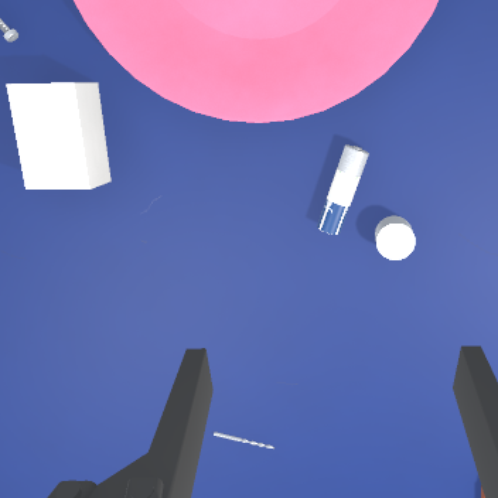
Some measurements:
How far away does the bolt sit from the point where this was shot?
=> Estimated at 36.2 centimeters.
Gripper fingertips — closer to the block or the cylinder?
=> The answer is the cylinder.
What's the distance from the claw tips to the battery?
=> About 23.3 centimeters from the battery.
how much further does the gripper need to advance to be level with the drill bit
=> 18.3 centimeters forward.
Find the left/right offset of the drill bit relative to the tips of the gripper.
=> From here, 7.2 centimeters left.
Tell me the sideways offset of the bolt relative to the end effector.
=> Roughly 22.9 centimeters left for the bolt.
